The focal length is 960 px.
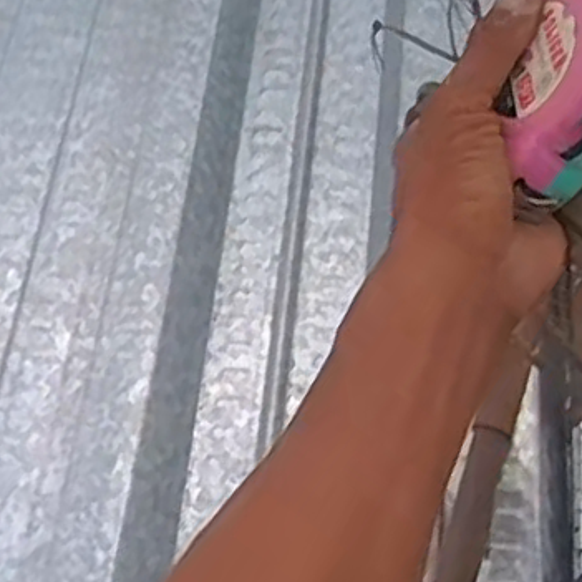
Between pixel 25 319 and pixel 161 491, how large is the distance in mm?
201

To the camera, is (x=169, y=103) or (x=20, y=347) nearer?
(x=20, y=347)

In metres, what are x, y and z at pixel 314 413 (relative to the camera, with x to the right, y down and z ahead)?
(0.008, 0.040, 0.320)

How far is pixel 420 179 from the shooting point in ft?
1.15

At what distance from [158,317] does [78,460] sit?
0.441ft

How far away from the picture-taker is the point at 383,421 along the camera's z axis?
0.32 metres

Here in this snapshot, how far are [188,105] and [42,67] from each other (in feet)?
0.69

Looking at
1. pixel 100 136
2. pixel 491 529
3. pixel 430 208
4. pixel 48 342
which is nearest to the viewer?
pixel 430 208

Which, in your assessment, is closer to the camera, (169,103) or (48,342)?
(48,342)

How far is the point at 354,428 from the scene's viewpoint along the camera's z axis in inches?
12.53

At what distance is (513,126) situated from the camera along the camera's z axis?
36.9 cm

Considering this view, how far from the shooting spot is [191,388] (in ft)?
2.85

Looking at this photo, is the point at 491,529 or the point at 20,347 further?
the point at 20,347

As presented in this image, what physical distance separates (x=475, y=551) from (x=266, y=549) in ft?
1.46

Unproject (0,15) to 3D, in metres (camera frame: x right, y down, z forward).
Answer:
(-0.321, -0.309, 1.106)

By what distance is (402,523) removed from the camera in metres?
0.32

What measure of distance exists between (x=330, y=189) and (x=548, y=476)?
356 mm

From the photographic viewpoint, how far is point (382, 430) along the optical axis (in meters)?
0.32

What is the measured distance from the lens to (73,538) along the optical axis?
0.78 metres

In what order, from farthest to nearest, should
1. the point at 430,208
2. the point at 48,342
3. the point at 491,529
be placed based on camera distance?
1. the point at 48,342
2. the point at 491,529
3. the point at 430,208

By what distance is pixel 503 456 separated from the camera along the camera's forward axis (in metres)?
0.74

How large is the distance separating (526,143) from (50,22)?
2.789ft

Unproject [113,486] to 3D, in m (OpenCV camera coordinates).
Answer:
(-0.139, 0.155, 0.794)
